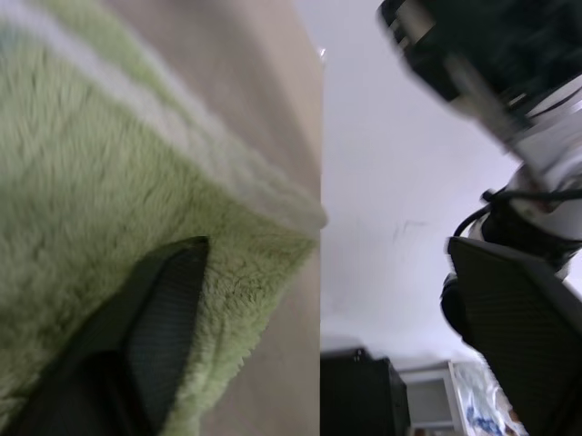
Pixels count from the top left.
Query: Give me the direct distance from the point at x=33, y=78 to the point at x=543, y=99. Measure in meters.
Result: 0.136
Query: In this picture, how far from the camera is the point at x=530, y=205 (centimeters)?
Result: 22.8
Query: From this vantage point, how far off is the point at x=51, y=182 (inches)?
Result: 2.9
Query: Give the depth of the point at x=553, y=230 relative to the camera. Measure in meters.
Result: 0.227
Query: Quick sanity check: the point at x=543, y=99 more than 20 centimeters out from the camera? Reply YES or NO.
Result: NO
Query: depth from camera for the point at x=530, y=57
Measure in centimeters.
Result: 9.8
